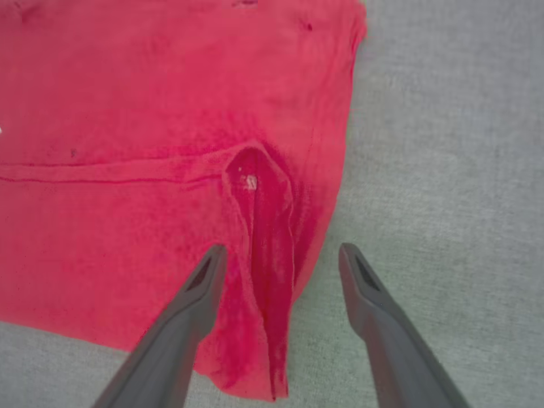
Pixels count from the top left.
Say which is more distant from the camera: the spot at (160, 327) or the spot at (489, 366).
The spot at (489, 366) is more distant.
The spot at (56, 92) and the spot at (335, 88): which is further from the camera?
The spot at (56, 92) sits farther back.
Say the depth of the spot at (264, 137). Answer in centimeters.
Roughly 14.3 centimeters.
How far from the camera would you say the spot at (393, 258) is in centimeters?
Looks like 14.0 centimeters.
